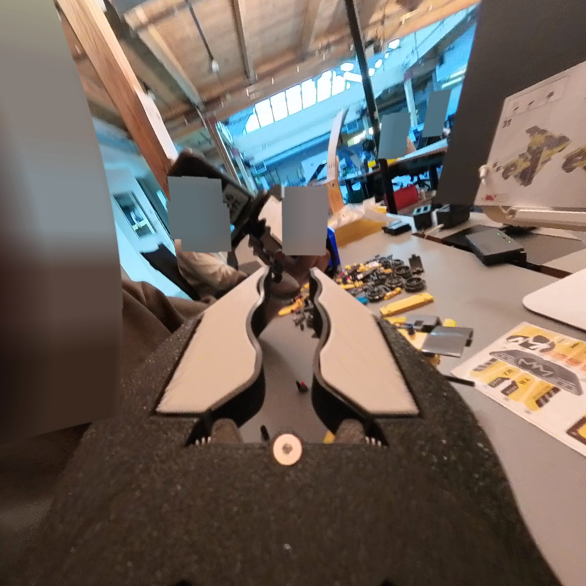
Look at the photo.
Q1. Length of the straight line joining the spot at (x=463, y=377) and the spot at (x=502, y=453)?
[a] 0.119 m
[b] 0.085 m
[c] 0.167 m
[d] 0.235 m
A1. b

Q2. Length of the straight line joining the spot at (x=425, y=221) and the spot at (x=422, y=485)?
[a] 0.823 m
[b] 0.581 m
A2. a

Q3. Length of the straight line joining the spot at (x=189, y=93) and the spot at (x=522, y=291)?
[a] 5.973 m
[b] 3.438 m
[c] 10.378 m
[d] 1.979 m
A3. a

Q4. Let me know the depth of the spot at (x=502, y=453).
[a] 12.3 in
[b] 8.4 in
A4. b

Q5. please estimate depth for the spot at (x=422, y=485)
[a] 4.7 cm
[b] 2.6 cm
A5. a

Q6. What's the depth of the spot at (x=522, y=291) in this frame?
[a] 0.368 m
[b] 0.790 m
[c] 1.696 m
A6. a

